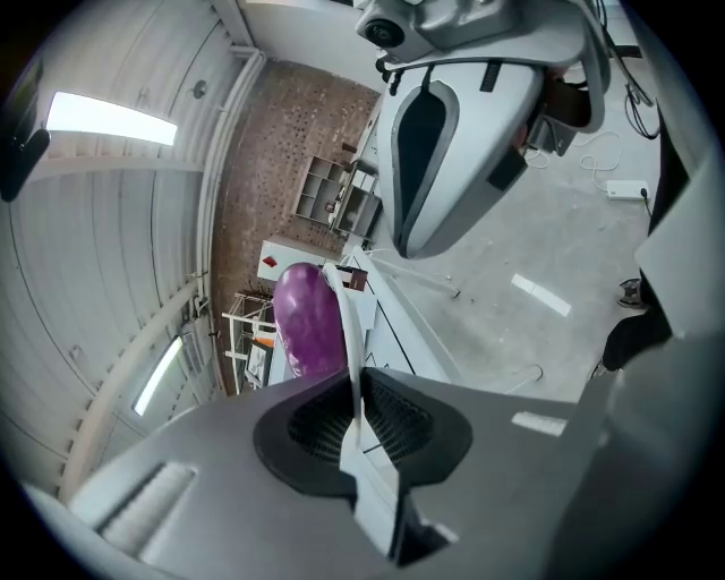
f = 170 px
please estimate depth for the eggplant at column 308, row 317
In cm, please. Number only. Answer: 11.3
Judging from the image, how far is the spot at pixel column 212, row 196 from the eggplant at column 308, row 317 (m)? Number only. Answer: 2.969
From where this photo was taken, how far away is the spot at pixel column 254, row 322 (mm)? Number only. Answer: 2323
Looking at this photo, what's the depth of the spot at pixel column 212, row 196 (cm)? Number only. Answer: 180.0
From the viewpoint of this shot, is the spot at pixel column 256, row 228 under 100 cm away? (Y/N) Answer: N
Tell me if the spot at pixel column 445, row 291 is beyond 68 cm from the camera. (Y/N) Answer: Y
